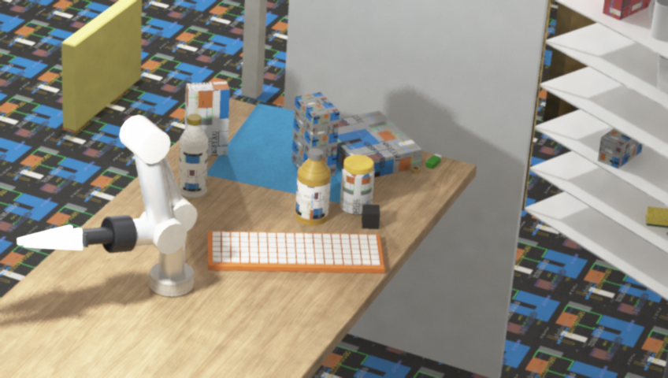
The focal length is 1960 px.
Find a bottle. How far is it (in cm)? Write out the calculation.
Position in the image: (313, 190)
Edge pixels: (311, 225), (315, 148)
Size in pixels = √((315 − 311)² + (225 − 148)²) = 77 px
Actual size ≈ 16.8 cm
Distance = focal length × actual size / size in pixels = 1960 × 16.8 / 77 = 427.6 cm
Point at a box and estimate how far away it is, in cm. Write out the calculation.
Position in the image: (376, 143)
Edge pixels: (337, 152), (408, 137)
Size in pixels = √((408 − 337)² + (152 − 137)²) = 73 px
Actual size ≈ 16.8 cm
Distance = focal length × actual size / size in pixels = 1960 × 16.8 / 73 = 451.1 cm
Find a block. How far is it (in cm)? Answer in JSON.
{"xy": [370, 216], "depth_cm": 410.6}
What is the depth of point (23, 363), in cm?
364.4
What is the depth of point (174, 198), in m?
3.759
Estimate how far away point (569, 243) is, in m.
5.664
